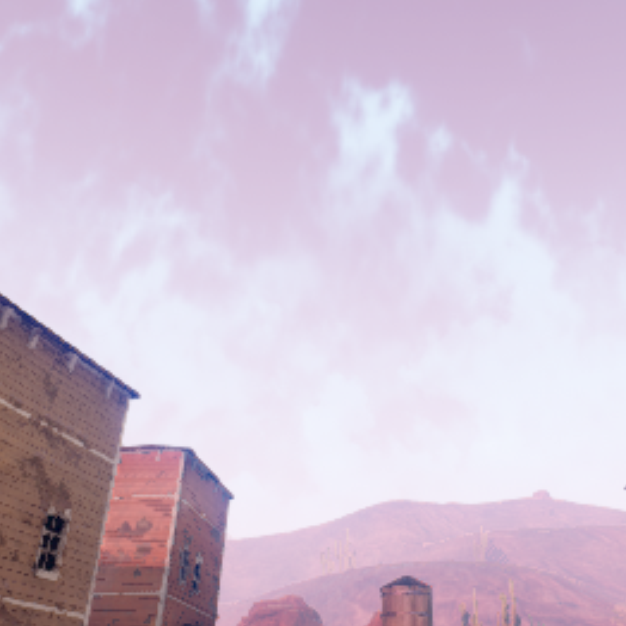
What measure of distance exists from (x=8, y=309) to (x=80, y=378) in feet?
10.8

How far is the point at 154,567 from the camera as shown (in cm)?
3350

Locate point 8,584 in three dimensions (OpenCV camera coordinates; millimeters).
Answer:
(-6590, 6017, 18358)

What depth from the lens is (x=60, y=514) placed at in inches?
797

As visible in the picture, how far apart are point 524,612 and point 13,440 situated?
7198cm

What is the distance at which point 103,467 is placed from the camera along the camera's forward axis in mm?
22135

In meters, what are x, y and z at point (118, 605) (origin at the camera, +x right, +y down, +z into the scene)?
(-7.61, 11.90, 33.03)

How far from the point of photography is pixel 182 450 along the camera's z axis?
35701 millimetres

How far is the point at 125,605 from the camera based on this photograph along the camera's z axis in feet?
108

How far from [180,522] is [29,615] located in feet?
53.4

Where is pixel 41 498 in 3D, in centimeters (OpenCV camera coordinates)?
(-632, 443, 1963)

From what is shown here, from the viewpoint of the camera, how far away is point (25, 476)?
19.2 m

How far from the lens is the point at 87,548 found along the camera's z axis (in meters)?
21.1

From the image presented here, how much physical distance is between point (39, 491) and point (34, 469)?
1.81 feet

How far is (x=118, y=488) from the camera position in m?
35.4

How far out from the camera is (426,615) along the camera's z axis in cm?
3667
